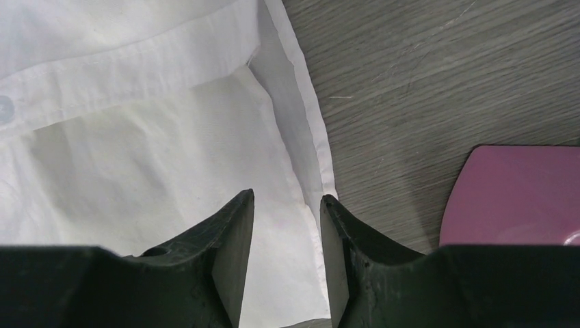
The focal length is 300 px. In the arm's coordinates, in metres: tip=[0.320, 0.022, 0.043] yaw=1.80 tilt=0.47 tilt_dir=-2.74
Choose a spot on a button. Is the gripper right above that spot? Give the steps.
Button: at (7, 106)
Spot straight below the gripper: (291, 172)
Offset right in the image: about -0.165 m
Offset up in the image: about 0.038 m
Image right, in the arm's axes = (cos(yaw), sin(yaw)) = (cos(1.80), sin(1.80)) = (-0.227, 0.974)
Image up, in the arm's axes = (-sin(yaw), cos(yaw)) = (-0.974, -0.227)
Move = offset right * image right + offset up * image up = -0.165 * (-0.227, 0.974) + 0.038 * (-0.974, -0.227) = (0.000, -0.169) m
Target = tip + move = (0.320, 0.022) + (0.000, -0.169) = (0.320, -0.147) m
Length of the move = sqrt(0.000^2 + (-0.169)^2) = 0.169 m
Lined up (within 0.02 m)? 0.169 >= 0.02, so no
